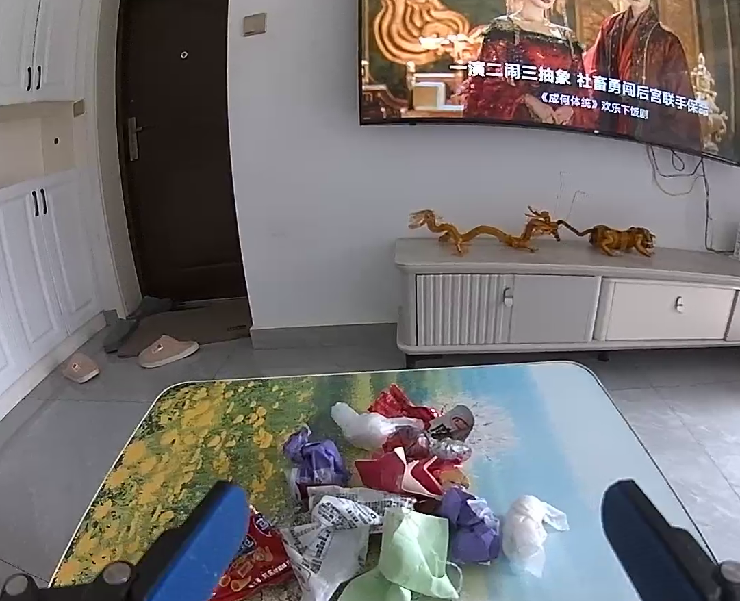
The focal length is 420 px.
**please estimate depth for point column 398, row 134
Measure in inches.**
52.0 inches

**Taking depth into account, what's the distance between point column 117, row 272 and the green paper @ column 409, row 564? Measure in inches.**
93.3 inches

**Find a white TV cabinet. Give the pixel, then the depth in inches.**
column 602, row 302, 47.0 inches

